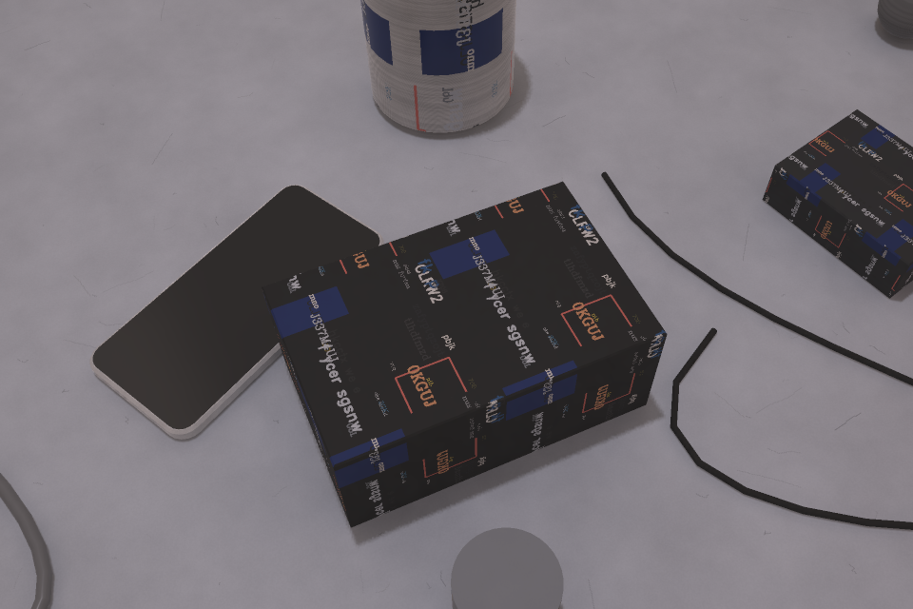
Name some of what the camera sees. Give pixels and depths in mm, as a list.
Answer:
- box (463, 348): 411 mm

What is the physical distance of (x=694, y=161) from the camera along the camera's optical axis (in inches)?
21.99

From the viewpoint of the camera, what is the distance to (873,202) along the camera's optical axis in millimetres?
499

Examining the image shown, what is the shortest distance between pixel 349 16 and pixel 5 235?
260 mm

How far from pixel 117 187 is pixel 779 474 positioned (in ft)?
1.293

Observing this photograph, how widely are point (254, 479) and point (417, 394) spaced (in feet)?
0.340

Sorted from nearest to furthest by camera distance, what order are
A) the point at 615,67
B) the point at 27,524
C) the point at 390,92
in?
1. the point at 27,524
2. the point at 390,92
3. the point at 615,67

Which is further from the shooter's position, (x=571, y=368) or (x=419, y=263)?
(x=419, y=263)

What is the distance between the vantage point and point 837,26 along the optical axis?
625mm

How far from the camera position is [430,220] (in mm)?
537

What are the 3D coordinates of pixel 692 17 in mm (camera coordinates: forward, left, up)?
(632, -157, 190)

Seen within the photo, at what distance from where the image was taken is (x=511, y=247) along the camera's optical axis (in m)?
0.442

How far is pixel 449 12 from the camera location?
0.497 metres

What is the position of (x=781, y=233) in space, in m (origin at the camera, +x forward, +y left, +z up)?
(0.526, -0.180, 0.039)

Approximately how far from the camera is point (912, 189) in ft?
1.653

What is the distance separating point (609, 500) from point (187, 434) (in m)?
0.202

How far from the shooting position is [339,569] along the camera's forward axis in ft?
1.387

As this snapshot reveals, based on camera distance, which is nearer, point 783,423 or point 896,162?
point 783,423
